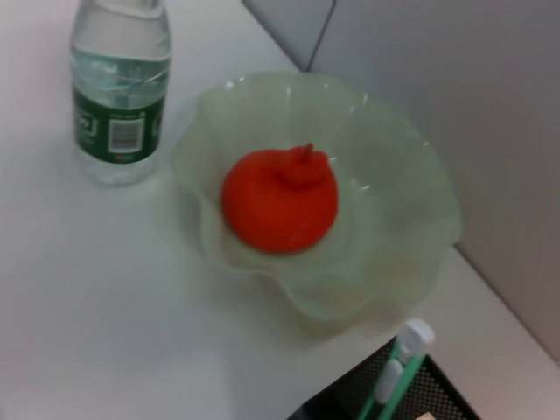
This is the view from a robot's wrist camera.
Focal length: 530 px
- How far does the camera sit from the spot near (x=118, y=97), in millimetres? Answer in JSON.
- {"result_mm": 325}
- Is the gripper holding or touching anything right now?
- I can't tell, because no gripper fingers can be clearly made out in the photo.
- What distance is the spot near (x=280, y=201) from the camera at, in millimetres? Answer in JSON.
- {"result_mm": 363}
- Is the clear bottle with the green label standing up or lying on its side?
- The bottle is standing upright.
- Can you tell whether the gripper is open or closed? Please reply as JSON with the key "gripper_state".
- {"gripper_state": "can't tell"}
